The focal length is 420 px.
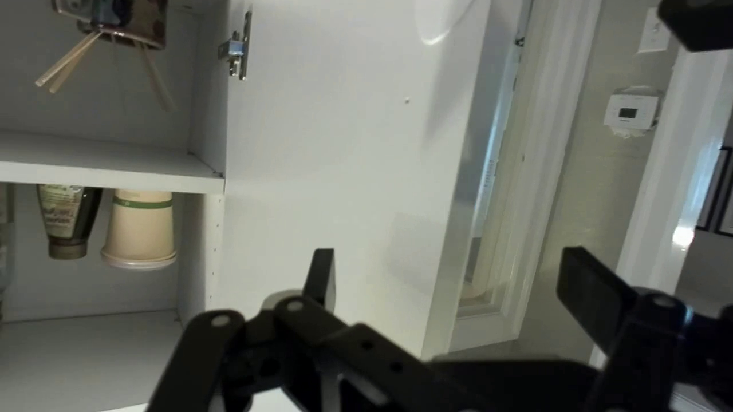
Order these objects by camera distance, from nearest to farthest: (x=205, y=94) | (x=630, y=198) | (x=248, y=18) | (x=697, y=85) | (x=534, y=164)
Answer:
(x=248, y=18) → (x=205, y=94) → (x=697, y=85) → (x=630, y=198) → (x=534, y=164)

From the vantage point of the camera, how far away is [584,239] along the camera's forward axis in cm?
114.4

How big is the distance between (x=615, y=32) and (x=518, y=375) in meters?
1.278

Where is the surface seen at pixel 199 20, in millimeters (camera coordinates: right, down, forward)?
(-263, -292, 650)

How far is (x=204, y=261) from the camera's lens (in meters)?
0.580

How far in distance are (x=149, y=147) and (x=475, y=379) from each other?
679mm

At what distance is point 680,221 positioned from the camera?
0.946m

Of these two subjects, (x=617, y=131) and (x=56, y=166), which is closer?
(x=56, y=166)

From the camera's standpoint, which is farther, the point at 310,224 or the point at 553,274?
the point at 553,274

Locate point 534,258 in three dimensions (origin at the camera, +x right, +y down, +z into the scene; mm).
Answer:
(498, 151, 1269)

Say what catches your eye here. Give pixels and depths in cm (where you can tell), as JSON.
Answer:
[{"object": "door", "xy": [349, 154]}, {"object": "bottle", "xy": [66, 220], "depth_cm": 50.4}]

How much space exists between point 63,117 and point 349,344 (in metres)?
0.690

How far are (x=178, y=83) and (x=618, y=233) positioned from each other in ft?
3.453

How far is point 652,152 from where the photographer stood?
3.259 feet

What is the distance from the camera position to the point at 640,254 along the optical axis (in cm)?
101.1

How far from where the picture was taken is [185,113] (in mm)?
685

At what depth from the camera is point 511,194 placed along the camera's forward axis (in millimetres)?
1269

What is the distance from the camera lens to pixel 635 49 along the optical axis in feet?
3.437
